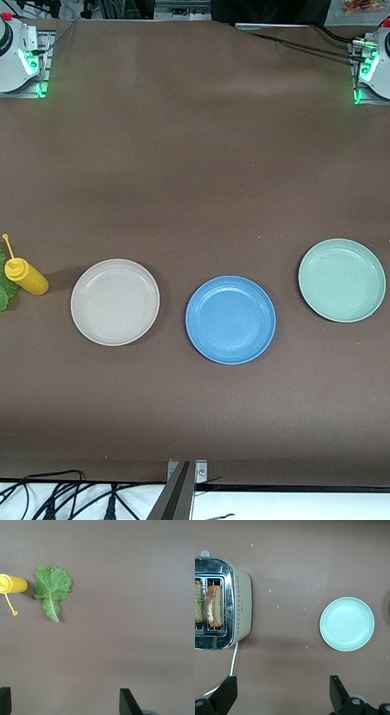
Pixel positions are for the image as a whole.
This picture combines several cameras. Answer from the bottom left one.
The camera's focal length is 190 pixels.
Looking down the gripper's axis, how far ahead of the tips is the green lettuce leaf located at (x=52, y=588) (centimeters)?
42.5
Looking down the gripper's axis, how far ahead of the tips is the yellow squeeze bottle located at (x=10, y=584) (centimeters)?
31.4
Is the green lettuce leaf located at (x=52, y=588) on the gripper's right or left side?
left
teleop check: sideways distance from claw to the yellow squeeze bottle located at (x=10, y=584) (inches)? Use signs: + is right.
-6.2
